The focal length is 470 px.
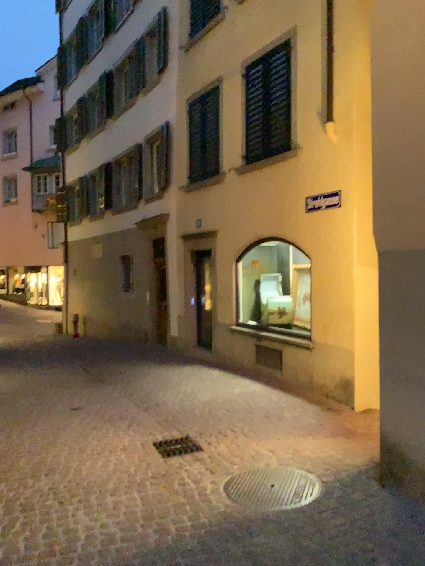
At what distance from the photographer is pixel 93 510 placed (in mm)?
3174

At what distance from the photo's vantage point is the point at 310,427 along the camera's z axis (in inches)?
191

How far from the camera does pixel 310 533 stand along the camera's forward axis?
111 inches

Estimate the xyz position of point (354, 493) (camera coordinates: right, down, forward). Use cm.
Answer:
(100, 152, 329)

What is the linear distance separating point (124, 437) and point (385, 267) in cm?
309

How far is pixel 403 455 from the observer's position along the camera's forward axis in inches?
122

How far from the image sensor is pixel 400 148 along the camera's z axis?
124 inches

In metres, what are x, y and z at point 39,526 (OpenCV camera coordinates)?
(-1.09, 1.58, 2.96)

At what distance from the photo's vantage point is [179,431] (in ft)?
16.2

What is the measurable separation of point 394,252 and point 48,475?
10.5 ft

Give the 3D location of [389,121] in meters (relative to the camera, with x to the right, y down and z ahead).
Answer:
(1.21, -1.06, 3.19)

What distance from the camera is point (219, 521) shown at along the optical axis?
300 cm

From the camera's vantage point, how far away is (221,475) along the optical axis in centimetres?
375

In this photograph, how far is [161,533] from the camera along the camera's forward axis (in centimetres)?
287
